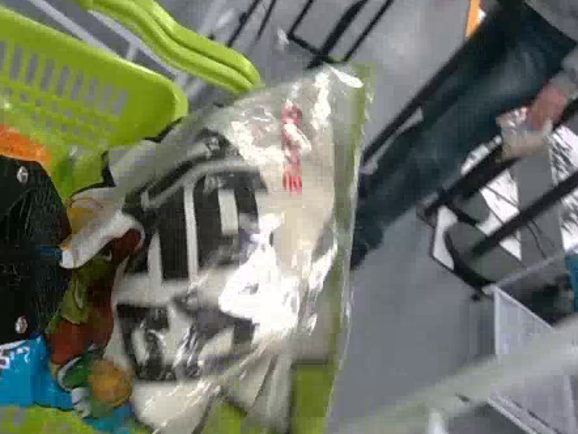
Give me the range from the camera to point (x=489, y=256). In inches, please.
88.0
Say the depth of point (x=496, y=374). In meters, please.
0.276
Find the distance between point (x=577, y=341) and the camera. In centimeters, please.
24.6
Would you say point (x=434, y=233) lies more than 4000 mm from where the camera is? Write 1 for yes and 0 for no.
0
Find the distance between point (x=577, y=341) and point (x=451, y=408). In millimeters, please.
83
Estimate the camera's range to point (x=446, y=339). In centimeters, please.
184.5
